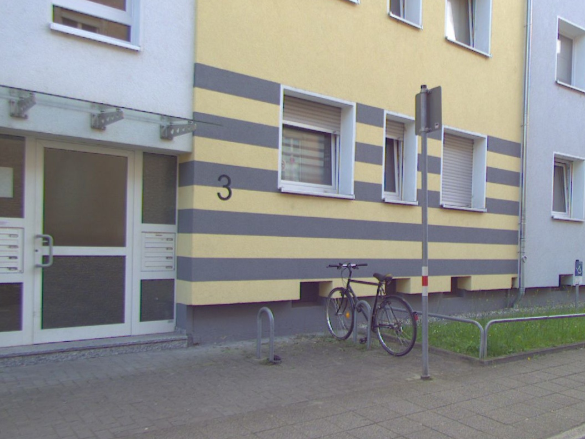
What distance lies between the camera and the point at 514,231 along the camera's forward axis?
33.9 ft

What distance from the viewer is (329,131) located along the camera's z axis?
8.50 m

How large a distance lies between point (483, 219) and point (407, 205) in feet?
6.54

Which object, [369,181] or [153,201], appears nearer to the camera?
[153,201]

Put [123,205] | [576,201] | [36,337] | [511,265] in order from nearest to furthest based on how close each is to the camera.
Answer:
[36,337]
[123,205]
[511,265]
[576,201]

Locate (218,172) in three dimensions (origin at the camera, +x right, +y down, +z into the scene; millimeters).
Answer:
(-875, -545, 6931)

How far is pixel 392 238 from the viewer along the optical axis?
8.53 meters

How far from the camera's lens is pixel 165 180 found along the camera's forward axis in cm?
697

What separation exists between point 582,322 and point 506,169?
3.18 m

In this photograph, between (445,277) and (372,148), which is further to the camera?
(445,277)

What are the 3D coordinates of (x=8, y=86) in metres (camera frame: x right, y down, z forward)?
(-2.70, -1.21, 5.79)

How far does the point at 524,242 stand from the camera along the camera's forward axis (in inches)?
402

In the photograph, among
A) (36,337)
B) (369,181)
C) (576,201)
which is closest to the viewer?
(36,337)

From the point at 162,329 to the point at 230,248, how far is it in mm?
1258

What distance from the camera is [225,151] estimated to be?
275 inches

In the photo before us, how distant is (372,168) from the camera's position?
8323 millimetres

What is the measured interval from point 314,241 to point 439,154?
2.92 metres

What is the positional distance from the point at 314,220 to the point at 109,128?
9.22ft

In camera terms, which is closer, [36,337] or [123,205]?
[36,337]

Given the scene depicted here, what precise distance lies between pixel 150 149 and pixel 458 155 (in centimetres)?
555

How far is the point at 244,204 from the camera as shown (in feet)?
23.4

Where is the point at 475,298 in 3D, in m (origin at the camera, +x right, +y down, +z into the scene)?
(3.42, 1.41, 9.93)

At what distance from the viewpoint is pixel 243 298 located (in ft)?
23.2
